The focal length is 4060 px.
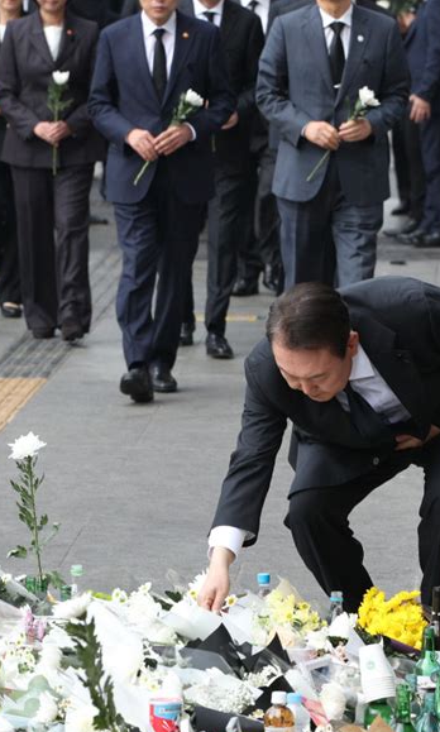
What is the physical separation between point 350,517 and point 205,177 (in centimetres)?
516

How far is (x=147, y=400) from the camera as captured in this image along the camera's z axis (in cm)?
2091

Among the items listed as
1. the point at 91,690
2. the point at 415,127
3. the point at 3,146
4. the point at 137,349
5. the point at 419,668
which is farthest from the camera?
the point at 415,127

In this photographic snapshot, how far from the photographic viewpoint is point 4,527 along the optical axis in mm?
16197

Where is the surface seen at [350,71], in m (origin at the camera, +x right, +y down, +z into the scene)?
(0.65, -1.47, 20.32)

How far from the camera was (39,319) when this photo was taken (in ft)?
80.0

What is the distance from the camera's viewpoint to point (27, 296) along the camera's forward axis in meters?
24.4

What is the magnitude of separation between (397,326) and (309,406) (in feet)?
1.19

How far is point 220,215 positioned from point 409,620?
12228 mm

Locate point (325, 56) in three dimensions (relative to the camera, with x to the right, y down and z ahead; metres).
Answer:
(0.53, -1.55, 20.35)

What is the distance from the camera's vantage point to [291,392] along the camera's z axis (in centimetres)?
1215

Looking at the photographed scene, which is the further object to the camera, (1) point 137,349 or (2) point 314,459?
(1) point 137,349

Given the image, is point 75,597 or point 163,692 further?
point 75,597

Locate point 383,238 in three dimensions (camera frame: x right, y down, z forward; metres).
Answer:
(1.33, -1.03, 32.89)

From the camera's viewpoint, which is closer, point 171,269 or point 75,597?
point 75,597

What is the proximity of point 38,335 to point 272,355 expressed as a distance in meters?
12.6

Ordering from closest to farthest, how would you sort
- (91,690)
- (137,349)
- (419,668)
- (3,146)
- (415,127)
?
(91,690)
(419,668)
(137,349)
(3,146)
(415,127)

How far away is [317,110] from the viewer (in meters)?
20.4

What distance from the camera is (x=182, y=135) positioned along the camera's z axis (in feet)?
68.6

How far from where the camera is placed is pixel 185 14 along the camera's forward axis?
22.3 metres

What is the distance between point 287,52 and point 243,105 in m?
3.88

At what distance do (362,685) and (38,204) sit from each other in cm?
1350

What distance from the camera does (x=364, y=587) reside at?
13.0 meters
